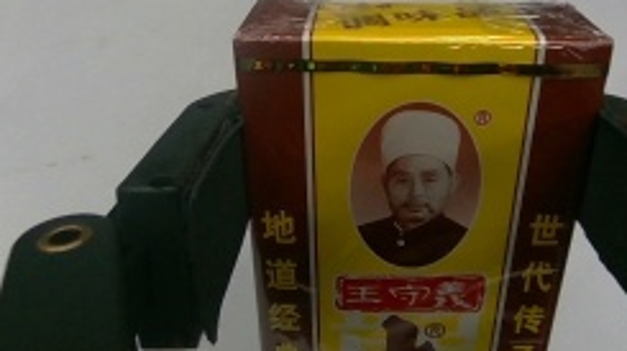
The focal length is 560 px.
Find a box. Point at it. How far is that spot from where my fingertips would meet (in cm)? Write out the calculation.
Where the fingertips would meet: at (405, 134), depth ≈ 11.4 cm
Box: at (420, 103), depth ≈ 8.5 cm
Forward = object depth − fingertip depth = 8.5 − 11.4 = -2.9 cm
Right of the fingertips ≈ 0.0 cm
Down from the fingertips ≈ -0.7 cm
Total distance = √(forward² + right² + down²) = √((-2.9)² + 0.0² + (-0.7)²) = 3.0 cm
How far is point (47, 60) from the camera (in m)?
0.276
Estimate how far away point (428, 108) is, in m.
0.085
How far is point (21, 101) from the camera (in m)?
0.261
